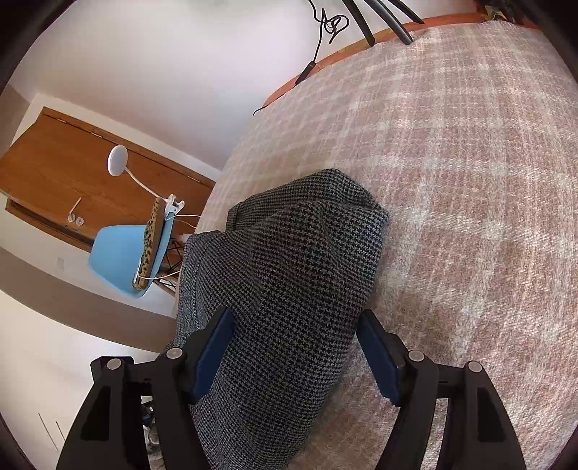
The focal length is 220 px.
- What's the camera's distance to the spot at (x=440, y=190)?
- Roughly 10.5 centimetres.
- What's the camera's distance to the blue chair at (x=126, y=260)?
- Roughly 88.8 centimetres.
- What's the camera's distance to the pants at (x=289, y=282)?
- Roughly 11.0 centimetres.
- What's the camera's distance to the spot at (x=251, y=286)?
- Roughly 11.9 centimetres.
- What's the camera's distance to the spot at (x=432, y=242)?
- Roughly 10.3 centimetres.
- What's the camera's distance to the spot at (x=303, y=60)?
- Roughly 35.2 centimetres.
